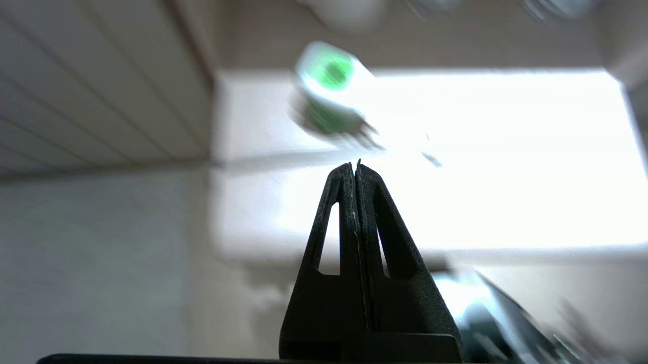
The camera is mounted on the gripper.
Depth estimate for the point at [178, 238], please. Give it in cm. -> About 111.9 centimeters
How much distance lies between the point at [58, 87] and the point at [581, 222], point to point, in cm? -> About 84.8 centimeters
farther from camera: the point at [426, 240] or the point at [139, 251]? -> The point at [139, 251]
